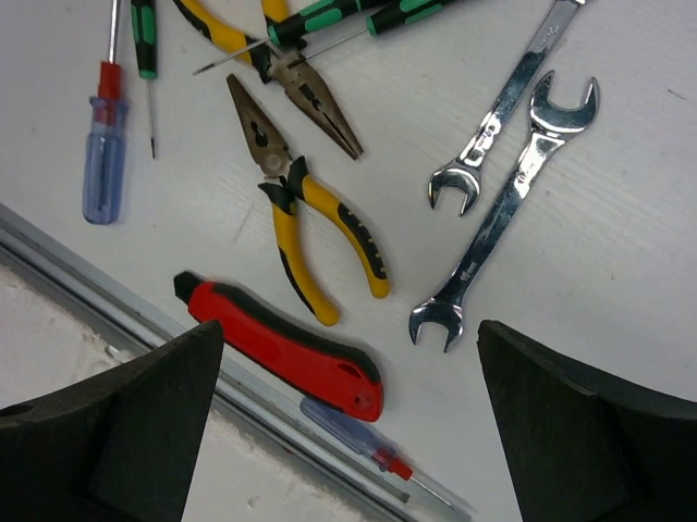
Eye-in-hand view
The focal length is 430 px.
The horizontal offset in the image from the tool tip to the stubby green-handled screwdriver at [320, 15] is 1.4 centimetres to the left.
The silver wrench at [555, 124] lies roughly 16.8 centimetres from the fingertips.
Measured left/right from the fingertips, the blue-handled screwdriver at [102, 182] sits 16.1 centimetres to the left.
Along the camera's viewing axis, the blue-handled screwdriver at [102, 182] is 27.7 centimetres out.
